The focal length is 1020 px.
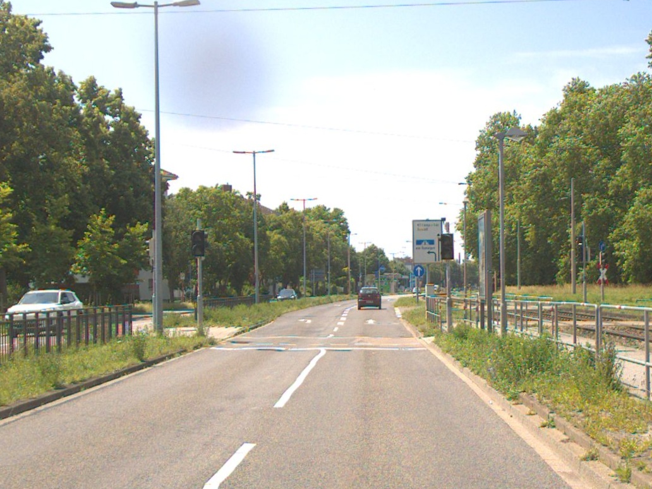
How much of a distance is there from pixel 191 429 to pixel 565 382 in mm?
4403

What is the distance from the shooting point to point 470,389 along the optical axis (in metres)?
14.6

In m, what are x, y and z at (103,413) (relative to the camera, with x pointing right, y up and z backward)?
(-2.67, -1.94, -12.46)

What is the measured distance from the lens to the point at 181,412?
12481 mm

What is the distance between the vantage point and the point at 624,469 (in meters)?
7.29

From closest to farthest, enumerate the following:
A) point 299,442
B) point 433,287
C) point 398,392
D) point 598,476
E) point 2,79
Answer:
point 598,476 → point 299,442 → point 398,392 → point 433,287 → point 2,79

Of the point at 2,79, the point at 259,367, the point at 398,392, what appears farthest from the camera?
the point at 2,79

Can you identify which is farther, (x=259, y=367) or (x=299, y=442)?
(x=259, y=367)

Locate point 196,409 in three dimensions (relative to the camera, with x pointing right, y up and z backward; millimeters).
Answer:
(-1604, -1948, -12758)

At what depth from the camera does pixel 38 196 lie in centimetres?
6310

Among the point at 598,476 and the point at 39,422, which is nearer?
the point at 598,476

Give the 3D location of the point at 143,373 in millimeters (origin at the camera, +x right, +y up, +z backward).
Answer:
(-3201, -2176, -18191)

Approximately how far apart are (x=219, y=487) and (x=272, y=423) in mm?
3662

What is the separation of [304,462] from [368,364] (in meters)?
11.1

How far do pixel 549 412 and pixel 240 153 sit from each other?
157ft

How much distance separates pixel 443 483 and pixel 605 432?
160 centimetres

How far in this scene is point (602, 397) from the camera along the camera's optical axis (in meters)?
10.6

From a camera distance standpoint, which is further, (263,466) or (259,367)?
(259,367)

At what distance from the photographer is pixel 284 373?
17.8 meters

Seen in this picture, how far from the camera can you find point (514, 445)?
963 centimetres

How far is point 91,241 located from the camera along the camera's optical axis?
6363 centimetres

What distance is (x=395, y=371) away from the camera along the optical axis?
60.0 feet

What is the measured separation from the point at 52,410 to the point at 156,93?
624 inches
